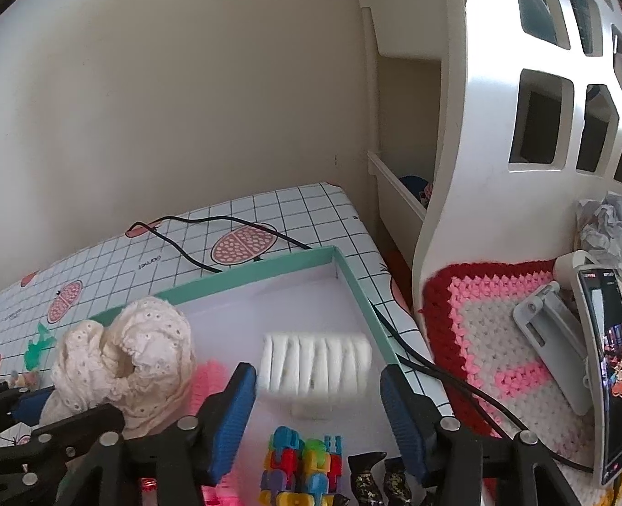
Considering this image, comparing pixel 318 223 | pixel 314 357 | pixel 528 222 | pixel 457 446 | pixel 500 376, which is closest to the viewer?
pixel 457 446

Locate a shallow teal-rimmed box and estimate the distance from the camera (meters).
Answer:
(265, 270), 0.207 meters

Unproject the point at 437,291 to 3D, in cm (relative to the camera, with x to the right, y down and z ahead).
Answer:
(9.1, 2.6, 18.7)

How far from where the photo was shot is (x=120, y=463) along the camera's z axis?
46 mm

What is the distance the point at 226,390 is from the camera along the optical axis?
9.0cm

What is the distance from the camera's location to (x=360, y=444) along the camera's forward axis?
12.6cm

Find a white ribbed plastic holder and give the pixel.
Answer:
[316, 366]

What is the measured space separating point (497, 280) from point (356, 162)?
31.1 centimetres

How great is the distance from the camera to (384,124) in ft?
1.26

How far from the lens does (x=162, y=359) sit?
0.399 feet

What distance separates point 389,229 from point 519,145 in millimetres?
348

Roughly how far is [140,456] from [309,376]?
0.08m

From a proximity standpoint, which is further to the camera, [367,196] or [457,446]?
[367,196]

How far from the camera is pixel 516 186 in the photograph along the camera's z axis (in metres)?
0.15

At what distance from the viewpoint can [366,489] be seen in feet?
0.29

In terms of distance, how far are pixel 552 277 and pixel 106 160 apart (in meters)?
0.61

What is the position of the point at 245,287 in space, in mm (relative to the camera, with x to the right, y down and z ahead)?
(-50, 25, 209)

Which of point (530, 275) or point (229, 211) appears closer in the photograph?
point (530, 275)

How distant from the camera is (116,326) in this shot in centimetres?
12.2
